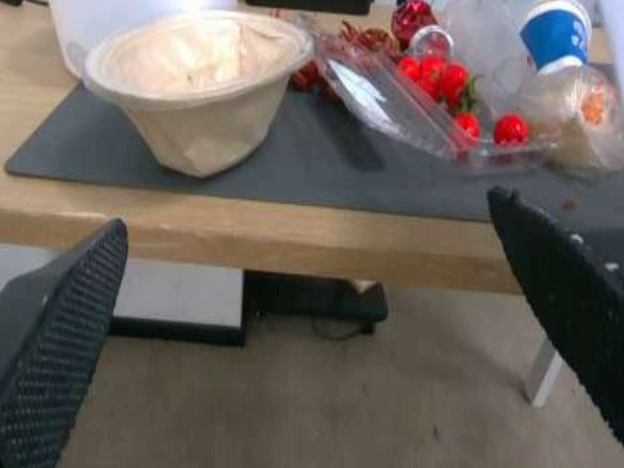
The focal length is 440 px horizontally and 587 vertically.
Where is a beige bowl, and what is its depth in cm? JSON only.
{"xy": [215, 113], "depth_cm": 28.0}
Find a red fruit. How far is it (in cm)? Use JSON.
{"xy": [455, 75], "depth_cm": 40.5}
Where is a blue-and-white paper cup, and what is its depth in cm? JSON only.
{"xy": [557, 28], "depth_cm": 46.6}
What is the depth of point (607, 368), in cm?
7.7
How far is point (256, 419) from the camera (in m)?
1.011
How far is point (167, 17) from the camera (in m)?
0.375
